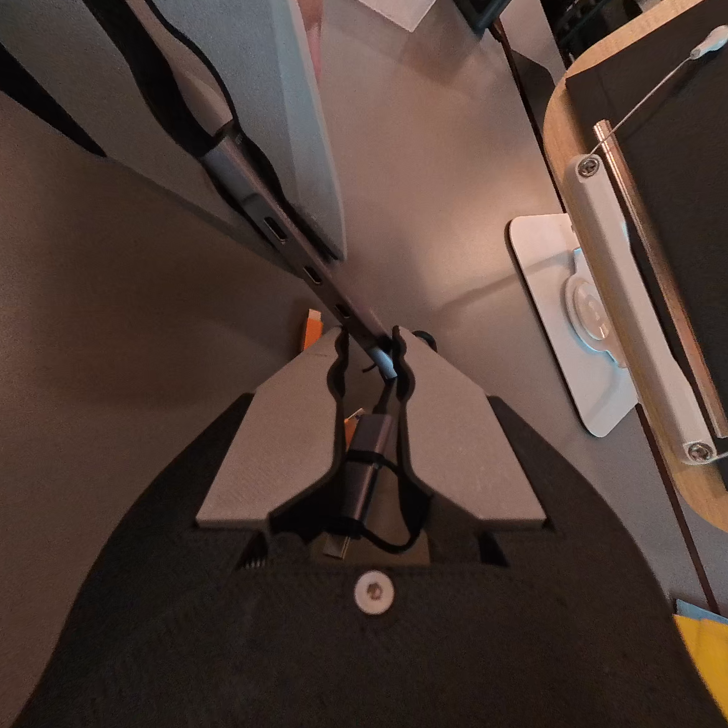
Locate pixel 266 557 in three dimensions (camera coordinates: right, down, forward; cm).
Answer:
(-1.8, 3.6, 6.4)

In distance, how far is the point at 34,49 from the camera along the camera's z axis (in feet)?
0.27

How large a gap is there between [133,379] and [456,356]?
0.633 feet

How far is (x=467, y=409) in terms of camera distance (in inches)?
3.51

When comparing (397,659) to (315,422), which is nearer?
(397,659)

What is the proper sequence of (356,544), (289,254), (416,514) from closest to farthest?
(416,514) → (289,254) → (356,544)

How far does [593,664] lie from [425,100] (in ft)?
1.22

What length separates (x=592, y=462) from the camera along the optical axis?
302 mm

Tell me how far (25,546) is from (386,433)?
0.422 feet

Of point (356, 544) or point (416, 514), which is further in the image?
point (356, 544)

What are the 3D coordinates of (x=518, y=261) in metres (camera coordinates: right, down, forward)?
(0.147, -0.097, 0.314)

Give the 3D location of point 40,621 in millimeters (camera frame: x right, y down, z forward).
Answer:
(-107, 86, 116)

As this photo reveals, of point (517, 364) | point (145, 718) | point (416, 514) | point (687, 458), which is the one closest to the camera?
point (145, 718)

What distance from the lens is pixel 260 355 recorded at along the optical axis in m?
0.17

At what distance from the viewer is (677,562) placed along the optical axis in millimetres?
338

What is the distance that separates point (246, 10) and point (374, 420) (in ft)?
0.40

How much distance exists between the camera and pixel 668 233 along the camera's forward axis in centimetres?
20.7

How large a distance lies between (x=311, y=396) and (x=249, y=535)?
0.04 metres

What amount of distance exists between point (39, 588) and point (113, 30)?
16.6 cm

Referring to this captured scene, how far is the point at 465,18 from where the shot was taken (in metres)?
0.37

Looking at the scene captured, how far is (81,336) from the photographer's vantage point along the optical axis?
0.454 ft

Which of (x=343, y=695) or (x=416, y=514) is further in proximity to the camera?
(x=416, y=514)

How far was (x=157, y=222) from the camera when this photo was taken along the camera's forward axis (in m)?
0.16
